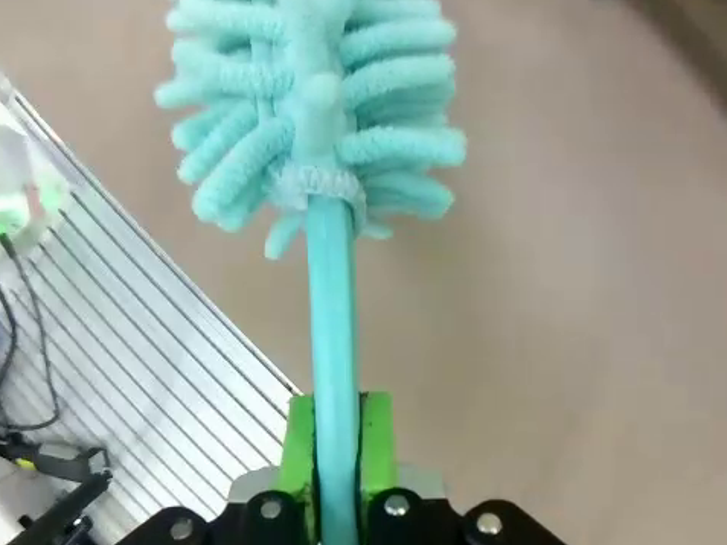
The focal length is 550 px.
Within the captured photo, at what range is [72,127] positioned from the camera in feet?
1.490

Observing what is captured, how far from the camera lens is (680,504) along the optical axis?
0.410m

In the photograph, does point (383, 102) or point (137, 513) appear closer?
point (383, 102)

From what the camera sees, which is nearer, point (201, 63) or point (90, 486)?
point (201, 63)

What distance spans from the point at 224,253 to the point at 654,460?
408 mm

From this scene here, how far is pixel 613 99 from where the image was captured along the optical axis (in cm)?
37.6

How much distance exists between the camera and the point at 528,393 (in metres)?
0.421

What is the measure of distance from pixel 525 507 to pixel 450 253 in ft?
0.757

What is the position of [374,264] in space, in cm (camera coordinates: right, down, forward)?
(0.8, -0.7, 42.7)

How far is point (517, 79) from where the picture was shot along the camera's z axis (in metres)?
0.387

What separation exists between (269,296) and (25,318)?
1.430 ft

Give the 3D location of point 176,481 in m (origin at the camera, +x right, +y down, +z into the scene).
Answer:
(-0.244, 0.275, 0.659)

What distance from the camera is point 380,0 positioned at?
11.3 cm

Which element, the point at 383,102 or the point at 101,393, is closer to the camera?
the point at 383,102

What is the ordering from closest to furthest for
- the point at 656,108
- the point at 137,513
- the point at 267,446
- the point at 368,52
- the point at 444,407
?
the point at 368,52 < the point at 656,108 < the point at 444,407 < the point at 267,446 < the point at 137,513

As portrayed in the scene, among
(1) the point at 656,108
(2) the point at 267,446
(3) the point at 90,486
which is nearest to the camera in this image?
(1) the point at 656,108

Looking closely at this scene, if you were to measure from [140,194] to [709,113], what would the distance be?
0.478 meters

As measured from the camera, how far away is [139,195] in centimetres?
45.2

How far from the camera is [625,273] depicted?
1.294ft

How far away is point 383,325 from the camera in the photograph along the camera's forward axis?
0.433 m

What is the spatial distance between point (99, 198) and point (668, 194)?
602 millimetres

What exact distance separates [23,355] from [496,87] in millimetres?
681

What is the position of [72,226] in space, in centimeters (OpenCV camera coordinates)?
(-36.2, -6.2, 62.2)
